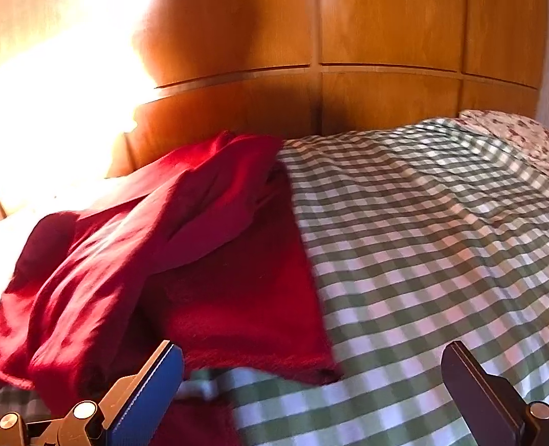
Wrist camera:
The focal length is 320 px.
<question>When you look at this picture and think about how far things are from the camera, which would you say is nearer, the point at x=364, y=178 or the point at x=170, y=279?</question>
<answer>The point at x=170, y=279.</answer>
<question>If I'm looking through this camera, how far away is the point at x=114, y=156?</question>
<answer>23.1 inches.</answer>
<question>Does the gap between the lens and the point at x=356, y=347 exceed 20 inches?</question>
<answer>No.</answer>
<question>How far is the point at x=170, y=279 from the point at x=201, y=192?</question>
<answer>4.3 inches.</answer>
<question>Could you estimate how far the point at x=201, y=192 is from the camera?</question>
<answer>12.7 inches.</answer>
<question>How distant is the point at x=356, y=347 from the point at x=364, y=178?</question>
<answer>11.2 inches.</answer>
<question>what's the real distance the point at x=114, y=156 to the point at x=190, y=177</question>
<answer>14.6 inches.</answer>
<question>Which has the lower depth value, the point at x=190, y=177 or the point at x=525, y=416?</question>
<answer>The point at x=525, y=416.</answer>
